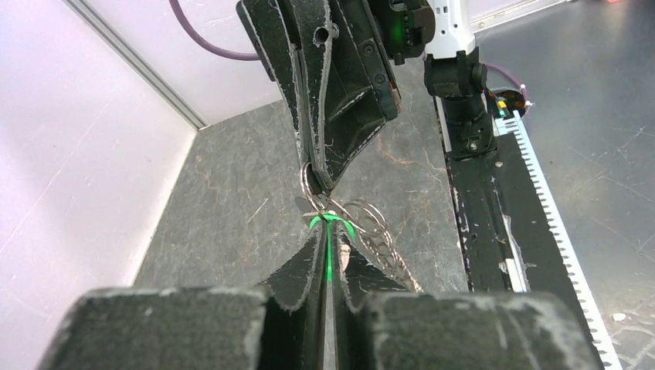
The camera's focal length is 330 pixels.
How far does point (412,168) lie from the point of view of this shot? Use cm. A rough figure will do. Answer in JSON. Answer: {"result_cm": 60}
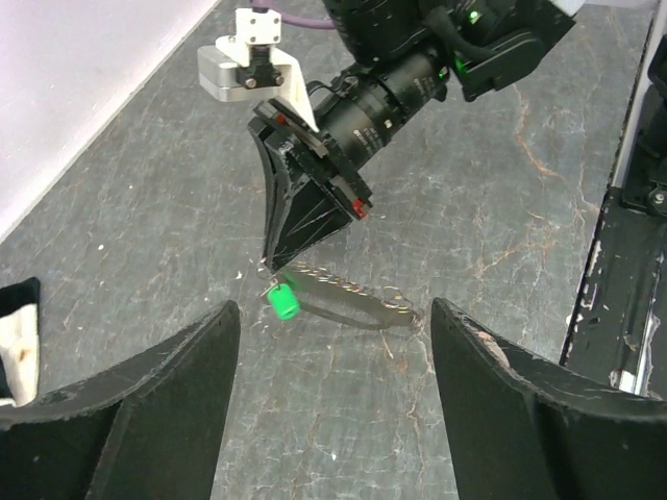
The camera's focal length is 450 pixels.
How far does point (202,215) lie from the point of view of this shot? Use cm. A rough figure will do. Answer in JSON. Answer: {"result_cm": 58}
